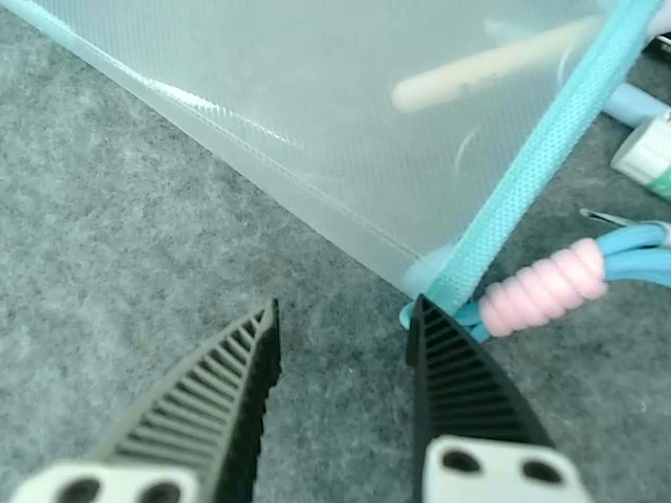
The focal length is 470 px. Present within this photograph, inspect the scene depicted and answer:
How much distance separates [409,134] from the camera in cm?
16.8

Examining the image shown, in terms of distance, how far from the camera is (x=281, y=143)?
17.1cm

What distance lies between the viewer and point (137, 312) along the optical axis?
0.159 metres

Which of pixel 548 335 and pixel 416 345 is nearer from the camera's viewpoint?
pixel 416 345

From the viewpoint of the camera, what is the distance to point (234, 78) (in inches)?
7.07

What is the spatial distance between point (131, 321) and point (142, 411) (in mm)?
78

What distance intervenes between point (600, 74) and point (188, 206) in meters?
0.136

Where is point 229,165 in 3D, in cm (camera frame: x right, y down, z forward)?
(-3.8, -3.2, 17.1)

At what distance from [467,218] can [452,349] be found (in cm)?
6.2

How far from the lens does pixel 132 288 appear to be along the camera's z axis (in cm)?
16.1

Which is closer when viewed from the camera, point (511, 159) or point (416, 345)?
point (416, 345)

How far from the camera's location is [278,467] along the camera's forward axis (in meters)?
0.142

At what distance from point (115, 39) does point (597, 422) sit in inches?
8.59

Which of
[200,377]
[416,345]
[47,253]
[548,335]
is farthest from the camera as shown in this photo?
[47,253]

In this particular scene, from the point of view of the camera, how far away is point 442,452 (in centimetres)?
7.6

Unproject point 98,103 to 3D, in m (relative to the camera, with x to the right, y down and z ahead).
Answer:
(-0.091, -0.058, 0.183)

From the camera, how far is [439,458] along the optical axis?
7.5 cm

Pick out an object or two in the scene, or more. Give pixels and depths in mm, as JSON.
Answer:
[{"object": "pink zipper bead", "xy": [550, 288], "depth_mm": 129}]
